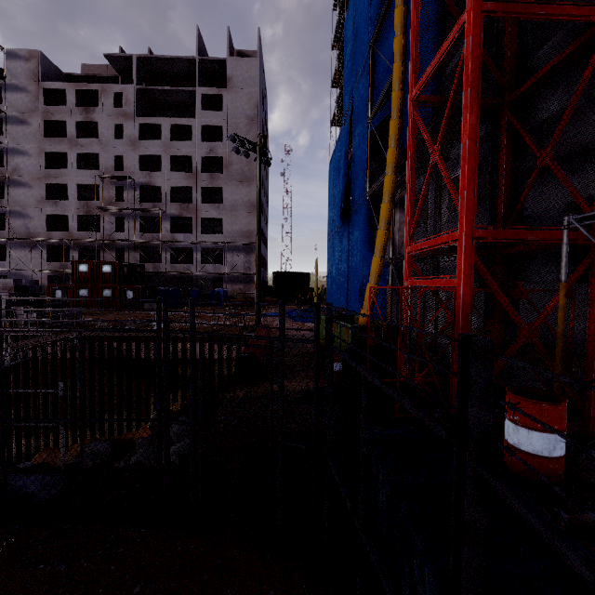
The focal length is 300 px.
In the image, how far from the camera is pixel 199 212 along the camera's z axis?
39.5 metres

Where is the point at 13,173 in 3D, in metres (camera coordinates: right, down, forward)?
(-36.76, -16.06, 38.50)

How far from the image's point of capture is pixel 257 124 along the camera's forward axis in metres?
39.3

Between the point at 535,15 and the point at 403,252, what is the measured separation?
37.8 feet

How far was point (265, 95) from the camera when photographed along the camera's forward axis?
50406mm

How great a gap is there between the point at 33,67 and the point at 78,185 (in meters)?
14.7

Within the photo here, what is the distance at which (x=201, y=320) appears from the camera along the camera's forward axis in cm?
2405

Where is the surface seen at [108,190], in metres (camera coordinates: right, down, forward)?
(-24.80, -14.08, 39.00)

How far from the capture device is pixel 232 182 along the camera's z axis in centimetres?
3950

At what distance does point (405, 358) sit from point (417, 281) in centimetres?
246

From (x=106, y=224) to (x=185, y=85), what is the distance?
23.9m

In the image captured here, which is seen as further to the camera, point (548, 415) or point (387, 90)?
point (387, 90)

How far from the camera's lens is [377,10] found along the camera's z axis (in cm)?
1497

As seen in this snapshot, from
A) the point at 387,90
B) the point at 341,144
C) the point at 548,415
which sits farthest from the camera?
the point at 341,144

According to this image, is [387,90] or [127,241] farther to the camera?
[127,241]

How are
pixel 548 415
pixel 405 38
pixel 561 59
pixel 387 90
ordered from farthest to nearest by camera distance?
pixel 387 90 → pixel 405 38 → pixel 561 59 → pixel 548 415

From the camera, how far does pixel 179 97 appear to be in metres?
40.5

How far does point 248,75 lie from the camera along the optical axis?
1534 inches

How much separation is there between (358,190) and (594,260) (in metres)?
14.2

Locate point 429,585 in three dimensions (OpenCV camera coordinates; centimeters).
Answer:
(88, 192, 199)

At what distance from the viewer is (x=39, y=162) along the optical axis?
38531mm

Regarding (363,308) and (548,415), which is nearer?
(548,415)

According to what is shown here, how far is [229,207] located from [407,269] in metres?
35.6
